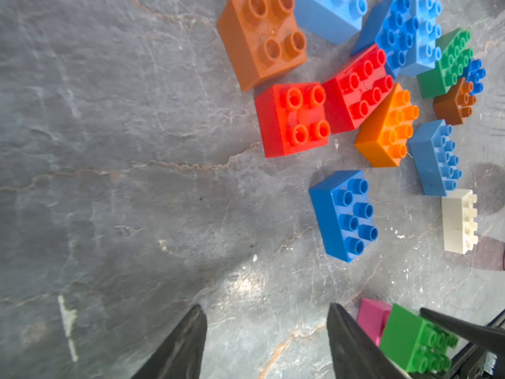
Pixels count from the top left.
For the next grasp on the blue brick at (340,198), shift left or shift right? right
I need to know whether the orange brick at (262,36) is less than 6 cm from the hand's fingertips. No.
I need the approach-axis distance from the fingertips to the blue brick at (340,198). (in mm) 47
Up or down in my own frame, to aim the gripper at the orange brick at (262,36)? up
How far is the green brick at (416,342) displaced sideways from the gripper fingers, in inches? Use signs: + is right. 3.7
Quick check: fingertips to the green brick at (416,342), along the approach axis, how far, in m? 0.014
